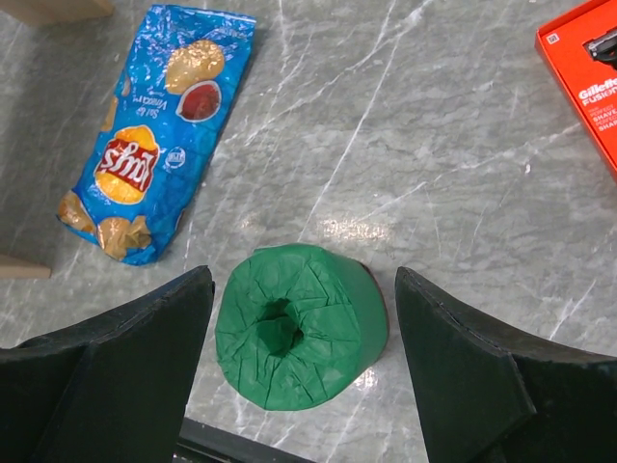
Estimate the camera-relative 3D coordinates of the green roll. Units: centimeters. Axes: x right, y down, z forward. (-0.8, 6.0, 24.5)
